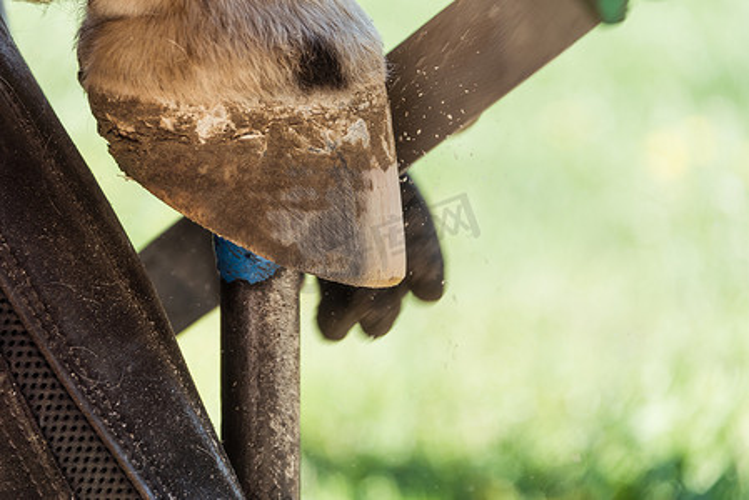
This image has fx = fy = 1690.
the brown leather glove depth estimate (inches) ... 33.6
